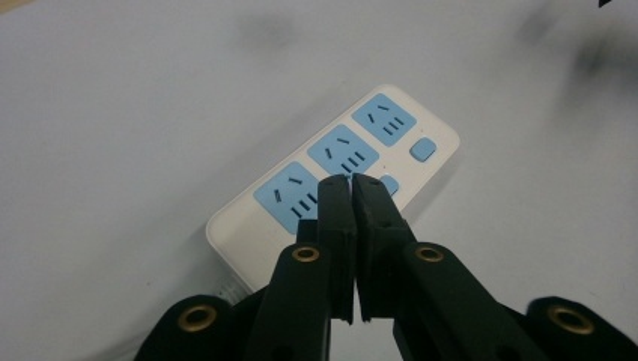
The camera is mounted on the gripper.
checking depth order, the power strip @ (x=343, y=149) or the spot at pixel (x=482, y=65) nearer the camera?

the power strip @ (x=343, y=149)

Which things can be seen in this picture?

A white power strip with blue sockets and buttons, a black gripper, and a pale surface are in view.

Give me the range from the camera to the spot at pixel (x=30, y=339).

16.4cm

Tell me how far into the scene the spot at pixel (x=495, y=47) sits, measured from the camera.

31.7cm

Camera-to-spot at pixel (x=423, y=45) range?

30.4cm

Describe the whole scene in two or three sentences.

A white power strip with three light blue socket panels and blue buttons lies diagonally on a plain pale surface. A black gripper with brass-colored rings at its joints reaches in from the bottom, its closed fingers covering part of the strip.

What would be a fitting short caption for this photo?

Black gripper over a white and blue power strip

